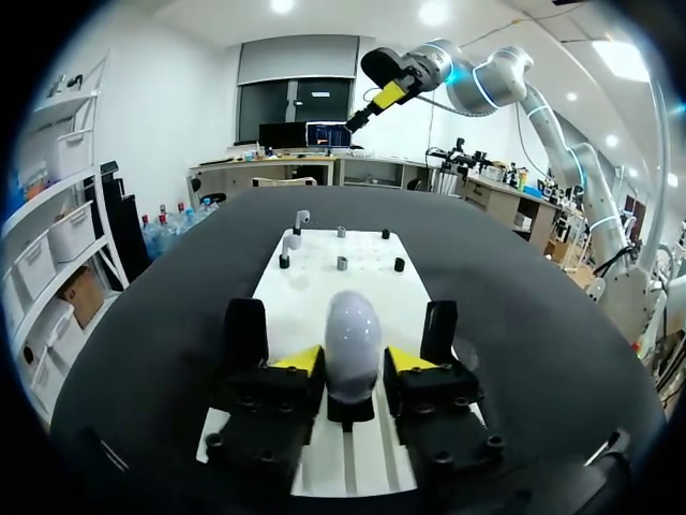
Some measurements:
(1) Work out how far the white earbud case at [354, 334] is from the camera's viewpoint. Reply in plain English.
Solution: Roughly 8cm from the viewpoint.
(2) Give me the range from the camera to the surface at [221, 254]. Reply in plain English.
Solution: 25cm or so.
(3) I'm trying to tell which is farther from the camera, the surface at [406, 153] or the surface at [258, 151]. Reply in plain English.
Solution: That's the surface at [406, 153].
(4) What's the depth of the surface at [224, 130] in this frame? Reply in plain English.
Solution: Roughly 219cm.
(5) camera to the surface at [226, 87] longer than camera to the surface at [397, 275]? (Y/N)
Solution: Y
(6) Tell me how far into the scene the surface at [486, 122] sits, measured from the camera. Reply in plain English.
Solution: 220cm.
